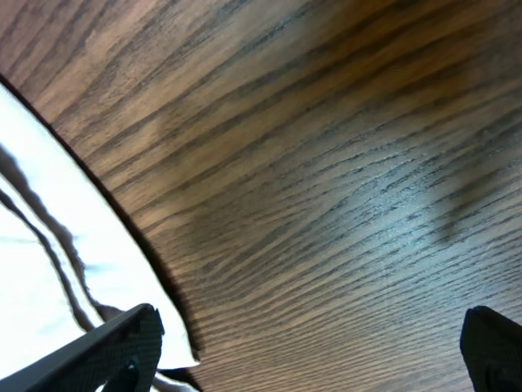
Prompt: Tell me whether the cloth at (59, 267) sits left of the fingers. Yes or no?
Response: yes

Prompt: Where along the depth axis is the cloth, counting from the camera?
Response: 0.140 metres

